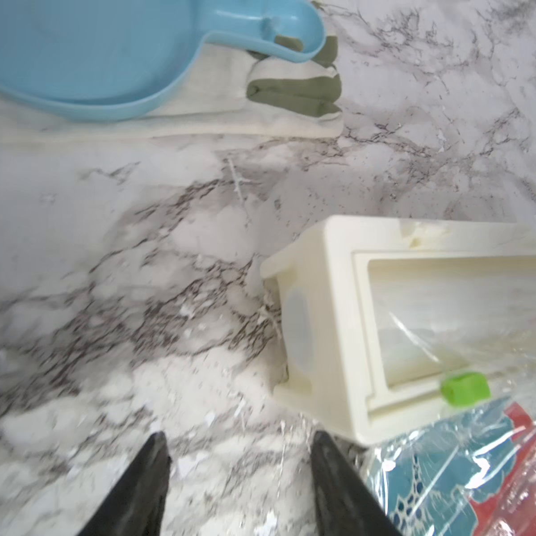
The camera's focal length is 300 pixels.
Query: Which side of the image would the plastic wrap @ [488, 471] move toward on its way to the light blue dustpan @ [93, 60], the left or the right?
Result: Left.
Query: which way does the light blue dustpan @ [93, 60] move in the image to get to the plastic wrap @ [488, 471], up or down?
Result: Down.
